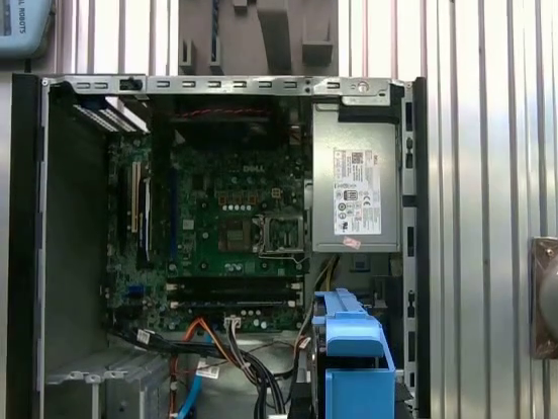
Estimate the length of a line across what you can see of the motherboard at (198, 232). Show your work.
Physical size ≈ 24.1 cm
Opposite edges: (108, 232), (303, 234)
Apparent size = sqrt((303 - 108)^2 + (234 - 232)^2) = 195 px
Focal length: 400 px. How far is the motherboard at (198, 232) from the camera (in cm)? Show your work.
Distance from the camera = focal length * physical size / apparent size = 400 * 24.1 / 195 = 49.4 cm
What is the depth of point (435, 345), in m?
0.52
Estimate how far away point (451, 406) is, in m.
0.52
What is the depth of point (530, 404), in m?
0.53
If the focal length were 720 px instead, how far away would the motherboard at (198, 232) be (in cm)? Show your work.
Distance from the camera = focal length * physical size / apparent size = 720 * 24.1 / 195 = 89.0 cm
